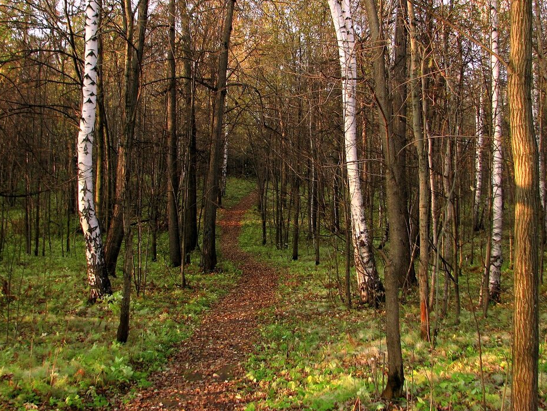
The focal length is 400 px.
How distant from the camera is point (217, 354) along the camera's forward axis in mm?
7250

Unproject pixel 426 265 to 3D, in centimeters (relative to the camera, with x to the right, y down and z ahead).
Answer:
(240, 93, 641)

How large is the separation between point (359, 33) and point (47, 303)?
1134cm

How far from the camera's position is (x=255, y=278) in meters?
14.3

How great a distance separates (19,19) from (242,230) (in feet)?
54.4

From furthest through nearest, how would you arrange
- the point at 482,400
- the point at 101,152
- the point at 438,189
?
the point at 101,152 > the point at 438,189 > the point at 482,400

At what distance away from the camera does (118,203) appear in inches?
404

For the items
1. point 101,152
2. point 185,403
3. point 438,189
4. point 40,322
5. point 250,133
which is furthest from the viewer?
point 250,133

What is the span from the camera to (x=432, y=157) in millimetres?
7252

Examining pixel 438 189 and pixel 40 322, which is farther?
pixel 438 189

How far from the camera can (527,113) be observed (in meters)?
2.91

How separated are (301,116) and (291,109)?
2335 millimetres

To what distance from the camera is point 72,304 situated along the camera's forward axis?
865cm

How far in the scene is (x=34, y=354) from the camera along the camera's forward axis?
5.90m

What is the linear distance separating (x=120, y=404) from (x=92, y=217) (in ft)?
15.0

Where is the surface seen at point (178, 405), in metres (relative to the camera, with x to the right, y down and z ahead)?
(-1.26, 2.63, 5.34)

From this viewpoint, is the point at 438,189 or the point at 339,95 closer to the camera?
the point at 339,95

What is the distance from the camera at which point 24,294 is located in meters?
8.74

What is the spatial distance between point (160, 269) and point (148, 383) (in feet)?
28.1

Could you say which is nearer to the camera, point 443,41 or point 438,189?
point 443,41

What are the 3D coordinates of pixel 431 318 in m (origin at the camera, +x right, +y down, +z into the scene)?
(3.11, 2.21, 8.12)

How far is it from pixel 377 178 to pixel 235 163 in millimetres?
33300

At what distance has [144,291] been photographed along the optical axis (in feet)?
34.1
